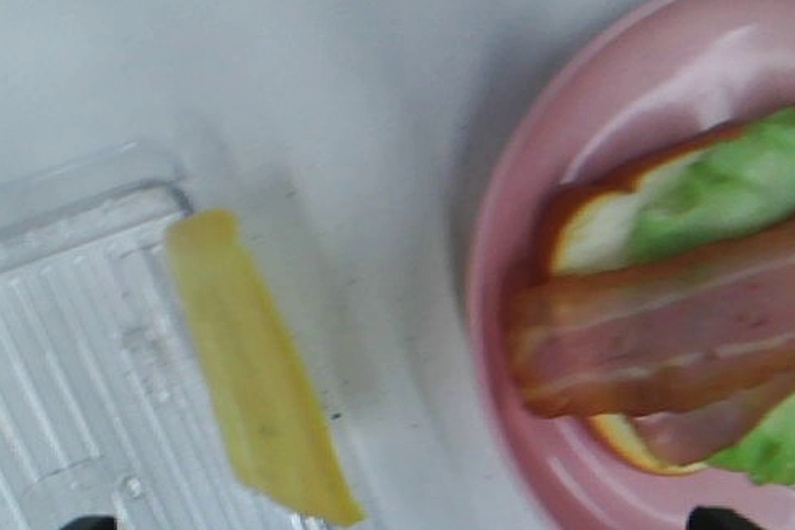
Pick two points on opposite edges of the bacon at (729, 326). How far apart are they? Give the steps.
Physical size ≈ 4.2 cm
Edge pixels: (707, 246), (746, 386)
Size in pixels = sqrt((746 - 707)^2 + (386 - 246)^2) = 145 px
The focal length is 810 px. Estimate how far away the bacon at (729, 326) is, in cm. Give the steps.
Depth = focal length * physical size / size in pixels = 810 * 4.2 / 145 = 23.5 cm
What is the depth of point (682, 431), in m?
0.241
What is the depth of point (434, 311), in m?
0.267
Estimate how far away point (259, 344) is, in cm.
19.7
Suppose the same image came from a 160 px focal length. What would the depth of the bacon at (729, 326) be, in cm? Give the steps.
Depth = focal length * physical size / size in pixels = 160 * 4.2 / 145 = 4.6 cm
